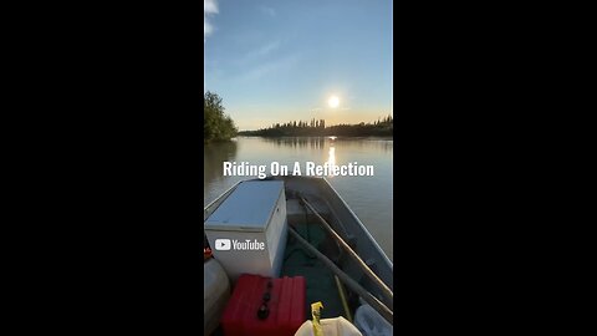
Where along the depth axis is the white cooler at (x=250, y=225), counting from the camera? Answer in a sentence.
From where the picture was taken, the white cooler at (x=250, y=225) is about 2.47 meters away.
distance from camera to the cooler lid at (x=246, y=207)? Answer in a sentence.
The photo places the cooler lid at (x=246, y=207) at a depth of 2.76 meters.
